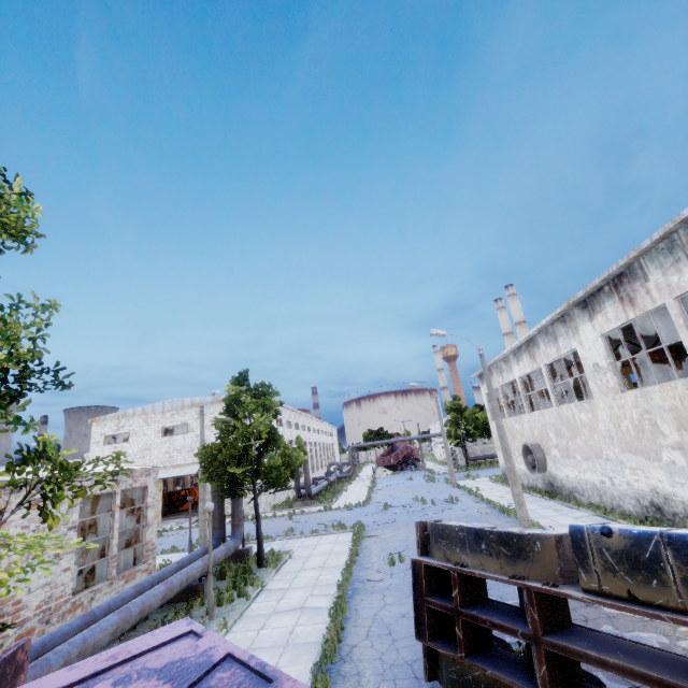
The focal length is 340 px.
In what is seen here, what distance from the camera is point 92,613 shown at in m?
9.48

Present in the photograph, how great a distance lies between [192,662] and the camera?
2695mm

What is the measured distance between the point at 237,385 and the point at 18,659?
14653 mm

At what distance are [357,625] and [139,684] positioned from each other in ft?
29.2

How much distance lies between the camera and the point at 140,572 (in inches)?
566

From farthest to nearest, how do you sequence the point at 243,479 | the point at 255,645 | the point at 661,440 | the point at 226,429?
1. the point at 226,429
2. the point at 243,479
3. the point at 661,440
4. the point at 255,645

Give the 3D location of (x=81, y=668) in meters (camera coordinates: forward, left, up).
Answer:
(2.84, 2.17, -2.68)

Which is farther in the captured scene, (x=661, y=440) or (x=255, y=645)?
(x=661, y=440)

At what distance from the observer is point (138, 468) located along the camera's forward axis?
14.9 m

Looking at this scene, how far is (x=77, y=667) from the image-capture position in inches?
113

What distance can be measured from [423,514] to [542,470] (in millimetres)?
8360

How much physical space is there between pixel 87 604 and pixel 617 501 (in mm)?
22028

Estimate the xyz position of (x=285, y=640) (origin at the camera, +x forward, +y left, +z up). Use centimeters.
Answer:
(918, 156, -790)

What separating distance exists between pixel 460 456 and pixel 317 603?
46891 mm

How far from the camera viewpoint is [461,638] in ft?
19.8

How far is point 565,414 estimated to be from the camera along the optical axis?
19281 mm

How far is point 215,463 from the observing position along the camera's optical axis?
15383 millimetres

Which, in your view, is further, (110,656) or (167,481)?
(167,481)

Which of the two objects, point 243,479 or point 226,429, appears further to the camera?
point 226,429

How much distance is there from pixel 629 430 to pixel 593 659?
1341cm

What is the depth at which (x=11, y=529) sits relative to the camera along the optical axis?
385 inches

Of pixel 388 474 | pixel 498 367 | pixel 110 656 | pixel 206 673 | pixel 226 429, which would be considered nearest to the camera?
pixel 206 673

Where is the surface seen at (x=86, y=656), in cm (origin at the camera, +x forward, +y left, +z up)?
(789, 591, -716)
